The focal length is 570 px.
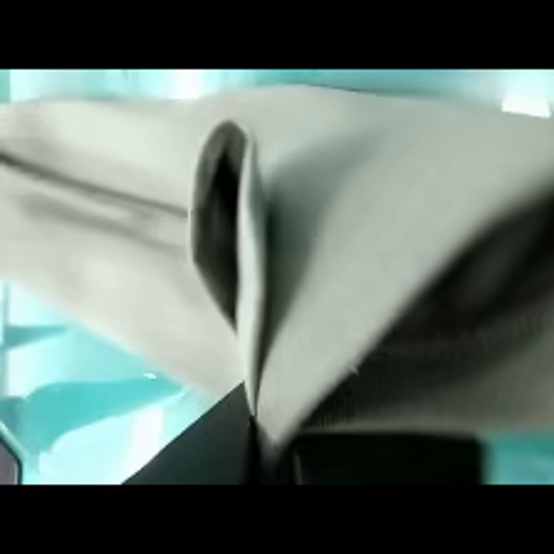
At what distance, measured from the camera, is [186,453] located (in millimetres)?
117

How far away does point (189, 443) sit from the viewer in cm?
12.3

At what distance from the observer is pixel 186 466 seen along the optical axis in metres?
0.111
